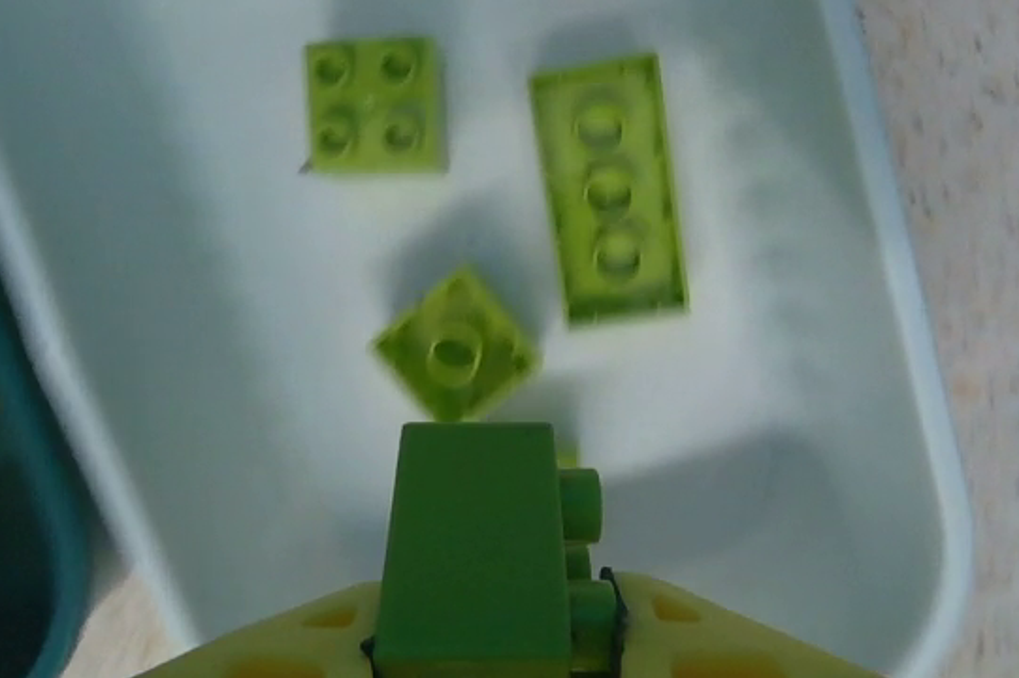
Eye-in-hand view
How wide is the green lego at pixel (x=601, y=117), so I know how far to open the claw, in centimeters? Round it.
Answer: 3 centimeters.
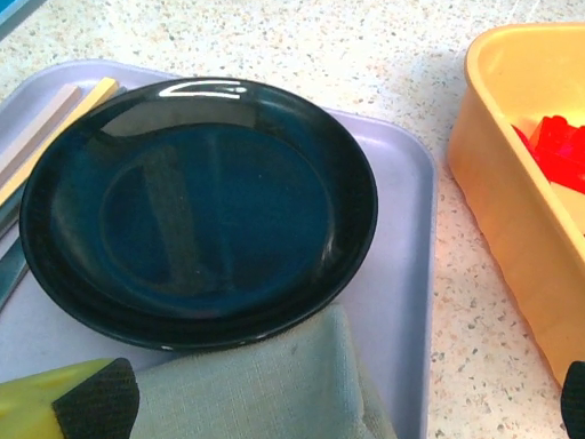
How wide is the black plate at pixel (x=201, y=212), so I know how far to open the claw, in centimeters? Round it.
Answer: 15 centimeters.
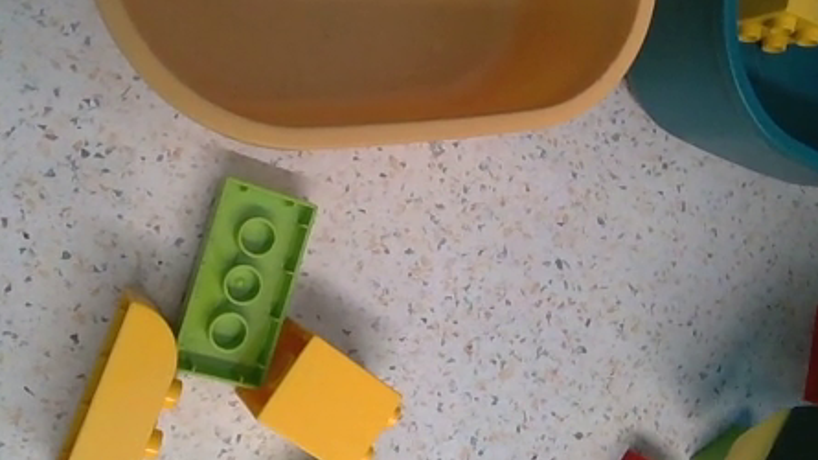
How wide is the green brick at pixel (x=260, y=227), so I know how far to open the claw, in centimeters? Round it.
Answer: 3 centimeters.
